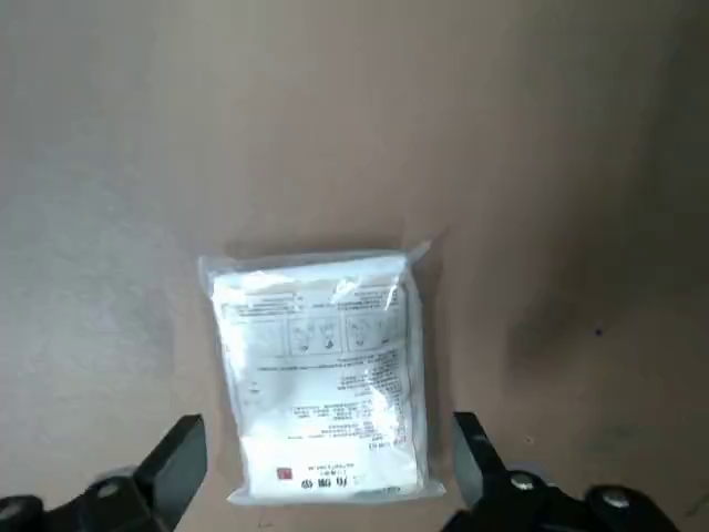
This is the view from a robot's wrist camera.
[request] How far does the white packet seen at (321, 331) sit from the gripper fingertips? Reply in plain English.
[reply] The distance from the fingertips to the white packet seen at (321, 331) is 3.2 cm.
